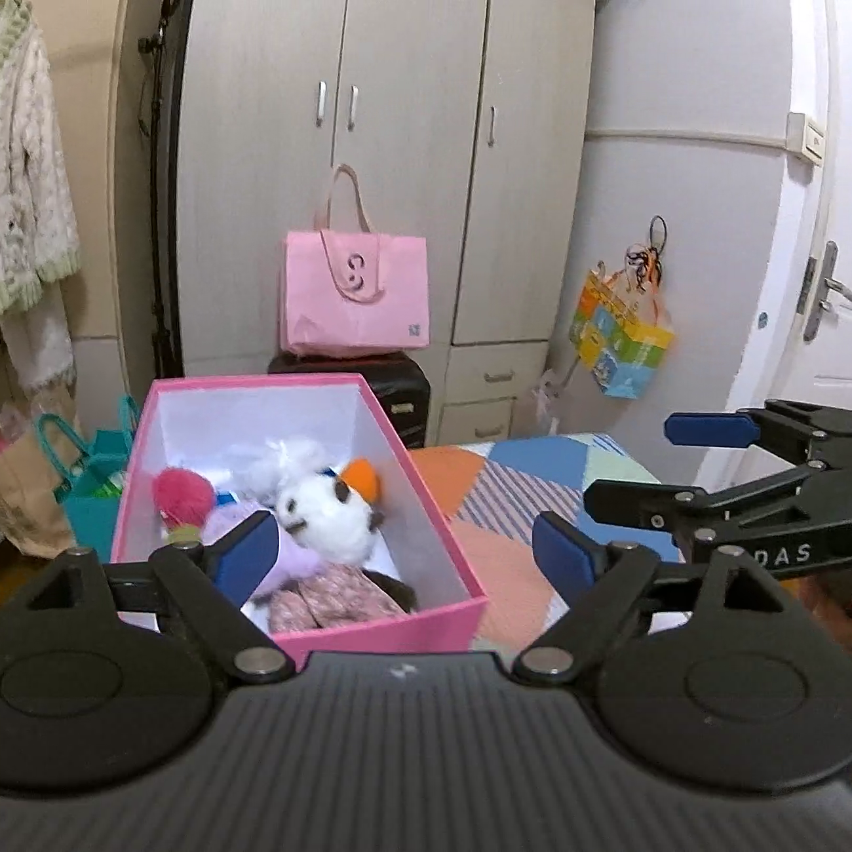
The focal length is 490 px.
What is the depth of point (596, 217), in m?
1.211
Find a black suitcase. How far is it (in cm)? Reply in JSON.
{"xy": [396, 377], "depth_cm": 107.5}
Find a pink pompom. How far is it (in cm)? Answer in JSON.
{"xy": [185, 498], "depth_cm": 37.9}
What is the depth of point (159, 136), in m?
1.019
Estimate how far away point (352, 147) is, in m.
0.987
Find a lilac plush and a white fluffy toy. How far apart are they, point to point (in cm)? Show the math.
Lilac plush: at (297, 563), depth ~ 32.1 cm
White fluffy toy: at (327, 516), depth ~ 35.1 cm
Difference across the image ~ 3.3 cm
Depth difference = 35.1 - 32.1 = 3.0 cm
Distance = sqrt(difference across the image**2 + depth difference**2) = sqrt(3.3**2 + 3.0**2) = 4.5 cm
